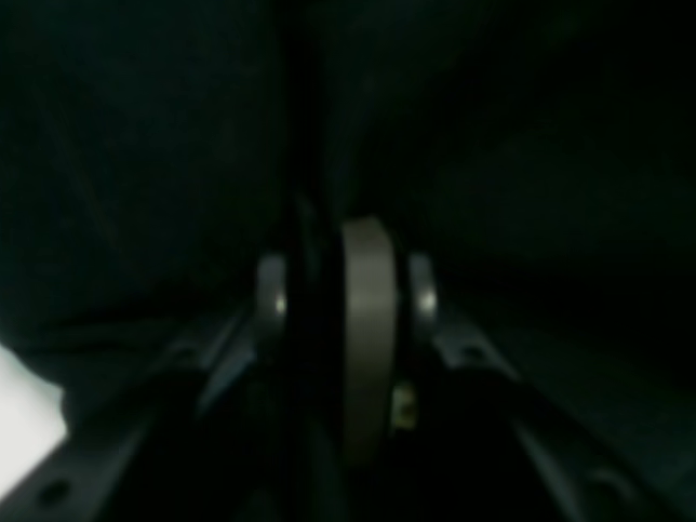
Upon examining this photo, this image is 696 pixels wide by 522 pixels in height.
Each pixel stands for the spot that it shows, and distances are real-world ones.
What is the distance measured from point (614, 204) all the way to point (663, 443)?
0.049m

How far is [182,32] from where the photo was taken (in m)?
0.100

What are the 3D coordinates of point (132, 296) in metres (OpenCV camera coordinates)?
(-0.040, 0.007, 0.108)

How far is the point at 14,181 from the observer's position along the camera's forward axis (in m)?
0.100

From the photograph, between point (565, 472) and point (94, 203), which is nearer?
point (565, 472)

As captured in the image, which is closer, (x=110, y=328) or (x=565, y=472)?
(x=565, y=472)

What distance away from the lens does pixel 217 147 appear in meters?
0.105

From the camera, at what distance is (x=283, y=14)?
0.343ft

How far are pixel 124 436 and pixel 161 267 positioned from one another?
45mm

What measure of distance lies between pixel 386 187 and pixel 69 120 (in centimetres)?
5.6

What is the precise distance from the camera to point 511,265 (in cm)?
11.3

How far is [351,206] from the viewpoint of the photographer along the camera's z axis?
0.354 ft

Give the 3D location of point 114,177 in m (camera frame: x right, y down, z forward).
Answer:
(-0.041, -0.014, 0.103)

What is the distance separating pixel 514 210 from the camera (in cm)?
11.2

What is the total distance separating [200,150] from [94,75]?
21mm

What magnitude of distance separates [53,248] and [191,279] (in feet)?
0.080

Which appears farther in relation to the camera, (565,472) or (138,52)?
(138,52)

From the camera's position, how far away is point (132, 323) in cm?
10.9

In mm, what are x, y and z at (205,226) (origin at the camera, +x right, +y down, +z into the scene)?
(-26, -6, 107)

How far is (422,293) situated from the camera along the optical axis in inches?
3.66
